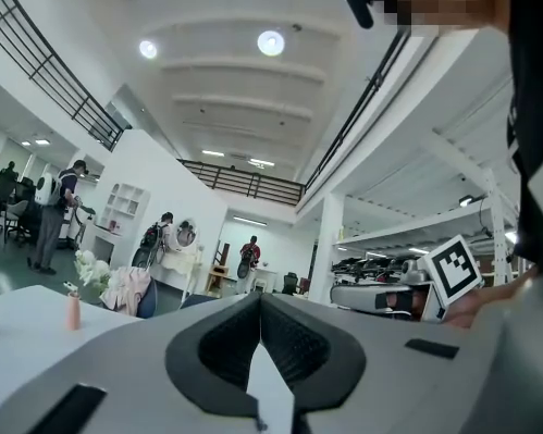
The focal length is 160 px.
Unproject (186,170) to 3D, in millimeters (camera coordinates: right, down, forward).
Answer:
(-1931, -1083, 3394)

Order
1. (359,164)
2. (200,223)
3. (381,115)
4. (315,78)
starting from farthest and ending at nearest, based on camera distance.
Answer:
(315,78), (200,223), (359,164), (381,115)

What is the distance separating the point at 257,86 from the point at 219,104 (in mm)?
1690

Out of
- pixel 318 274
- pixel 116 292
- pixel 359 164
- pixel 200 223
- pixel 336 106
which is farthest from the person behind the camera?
pixel 336 106

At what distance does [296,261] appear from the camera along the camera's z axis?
18.151 ft

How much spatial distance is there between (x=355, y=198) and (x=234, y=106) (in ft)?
17.106

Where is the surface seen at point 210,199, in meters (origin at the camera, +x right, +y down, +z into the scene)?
(-1.283, -0.371, 3.311)

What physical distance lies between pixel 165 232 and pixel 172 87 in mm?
5904

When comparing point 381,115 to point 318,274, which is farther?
point 318,274

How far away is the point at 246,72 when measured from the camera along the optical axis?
13.235 feet

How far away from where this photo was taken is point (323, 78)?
382.1 centimetres

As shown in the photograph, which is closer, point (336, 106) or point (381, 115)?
point (381, 115)

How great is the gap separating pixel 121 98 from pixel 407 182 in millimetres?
7639

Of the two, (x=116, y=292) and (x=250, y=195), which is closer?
(x=116, y=292)

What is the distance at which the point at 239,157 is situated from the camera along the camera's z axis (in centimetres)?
799.0

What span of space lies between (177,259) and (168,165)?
225.2 cm

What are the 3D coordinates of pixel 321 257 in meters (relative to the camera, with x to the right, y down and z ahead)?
(0.727, 0.580, 2.318)

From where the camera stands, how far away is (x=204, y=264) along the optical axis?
2.928 m

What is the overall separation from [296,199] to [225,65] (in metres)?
4.793

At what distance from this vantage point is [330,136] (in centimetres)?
559.7

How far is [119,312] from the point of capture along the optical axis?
2.455 ft

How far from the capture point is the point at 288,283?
5.129m

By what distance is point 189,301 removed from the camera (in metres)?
0.957
